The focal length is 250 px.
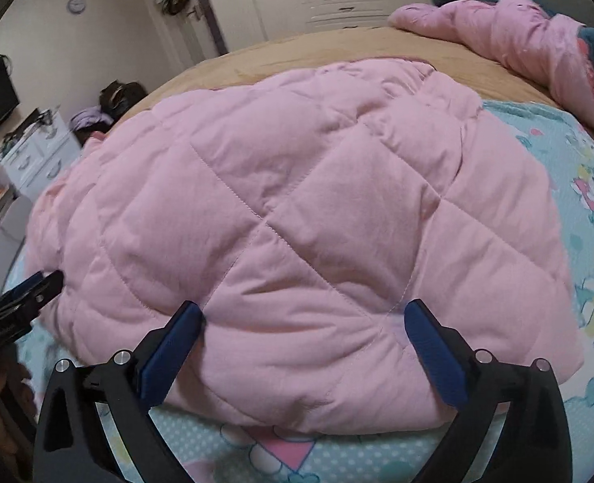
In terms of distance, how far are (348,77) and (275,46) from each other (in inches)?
45.41

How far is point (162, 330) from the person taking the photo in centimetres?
8.4

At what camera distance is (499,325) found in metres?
0.083

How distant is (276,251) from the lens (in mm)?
108

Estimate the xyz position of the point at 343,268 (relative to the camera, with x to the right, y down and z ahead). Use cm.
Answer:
(2.0, 1.2, 10.9)

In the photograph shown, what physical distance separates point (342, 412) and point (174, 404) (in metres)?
0.085

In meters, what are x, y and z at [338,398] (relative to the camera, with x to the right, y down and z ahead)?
(0.017, 0.065, 0.088)

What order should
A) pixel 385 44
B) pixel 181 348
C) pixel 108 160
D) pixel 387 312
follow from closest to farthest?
pixel 181 348
pixel 387 312
pixel 108 160
pixel 385 44

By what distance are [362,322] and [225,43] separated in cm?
271.8

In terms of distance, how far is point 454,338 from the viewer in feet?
0.240

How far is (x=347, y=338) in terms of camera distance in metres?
0.098

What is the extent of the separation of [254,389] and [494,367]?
0.093 meters

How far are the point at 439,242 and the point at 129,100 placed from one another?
2.356 m

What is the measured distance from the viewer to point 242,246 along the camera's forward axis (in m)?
0.112

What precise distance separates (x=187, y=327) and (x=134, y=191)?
0.091 m

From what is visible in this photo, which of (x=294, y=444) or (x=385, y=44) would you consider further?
(x=385, y=44)

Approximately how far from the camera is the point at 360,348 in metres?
0.098

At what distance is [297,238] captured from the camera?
0.357 feet

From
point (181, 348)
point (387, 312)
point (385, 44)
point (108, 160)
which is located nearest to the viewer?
point (181, 348)

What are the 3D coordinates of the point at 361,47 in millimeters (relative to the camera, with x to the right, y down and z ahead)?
(208, -635, 617)

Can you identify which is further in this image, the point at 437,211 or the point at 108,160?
the point at 108,160

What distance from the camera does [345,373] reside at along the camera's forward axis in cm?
9.4

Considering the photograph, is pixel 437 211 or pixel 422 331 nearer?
pixel 422 331
